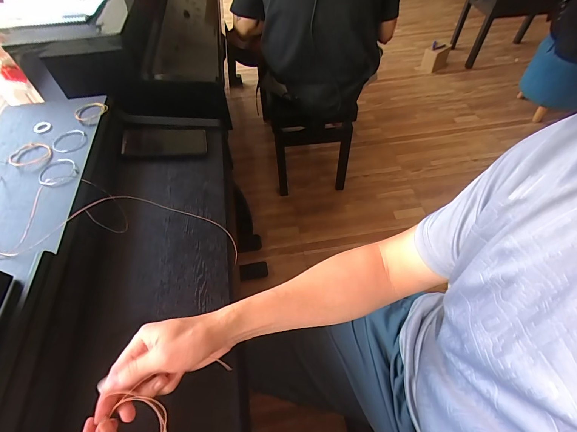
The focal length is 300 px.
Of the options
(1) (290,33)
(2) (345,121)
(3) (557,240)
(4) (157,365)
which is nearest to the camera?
(3) (557,240)

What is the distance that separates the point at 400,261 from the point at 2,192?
0.59 meters

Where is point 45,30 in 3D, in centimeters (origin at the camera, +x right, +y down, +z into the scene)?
(-55.0, -42.0, 68.7)

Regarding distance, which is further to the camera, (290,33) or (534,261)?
(290,33)

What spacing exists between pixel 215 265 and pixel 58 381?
240 millimetres

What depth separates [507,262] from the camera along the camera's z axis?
25.1 centimetres

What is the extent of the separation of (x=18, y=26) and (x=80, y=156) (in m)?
0.46

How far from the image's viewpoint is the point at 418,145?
6.250 ft

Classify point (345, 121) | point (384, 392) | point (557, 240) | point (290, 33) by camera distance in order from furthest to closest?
point (345, 121), point (290, 33), point (384, 392), point (557, 240)

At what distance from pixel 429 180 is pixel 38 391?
179.0 cm

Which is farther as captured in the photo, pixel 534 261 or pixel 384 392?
pixel 384 392

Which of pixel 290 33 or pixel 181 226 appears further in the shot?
pixel 290 33

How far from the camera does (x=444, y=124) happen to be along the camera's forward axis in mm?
2115

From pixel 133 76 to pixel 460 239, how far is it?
0.78 m

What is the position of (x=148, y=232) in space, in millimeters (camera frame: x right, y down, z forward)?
(-228, 28, 498)

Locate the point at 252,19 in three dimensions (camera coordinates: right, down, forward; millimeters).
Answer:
(-126, -697, 1075)

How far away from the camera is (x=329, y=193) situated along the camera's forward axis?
164.2 centimetres

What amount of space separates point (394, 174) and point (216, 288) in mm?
1522

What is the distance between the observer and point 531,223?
238 mm

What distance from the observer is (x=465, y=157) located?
1.88 metres

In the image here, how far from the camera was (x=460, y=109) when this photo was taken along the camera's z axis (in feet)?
7.37

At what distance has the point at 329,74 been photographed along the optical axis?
1.06m

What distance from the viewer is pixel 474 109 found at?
2277 millimetres
